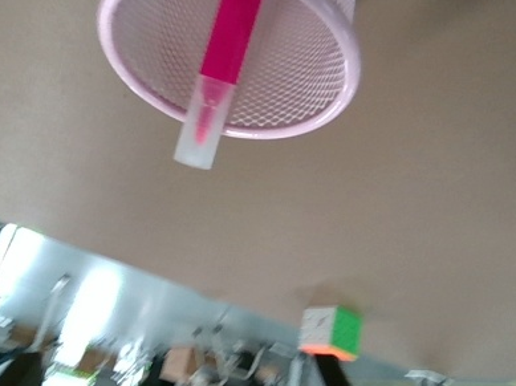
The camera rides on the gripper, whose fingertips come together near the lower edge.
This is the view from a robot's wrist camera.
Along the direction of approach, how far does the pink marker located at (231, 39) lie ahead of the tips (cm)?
3.2
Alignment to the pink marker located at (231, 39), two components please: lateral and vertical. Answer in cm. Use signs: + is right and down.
1.8, -10.9
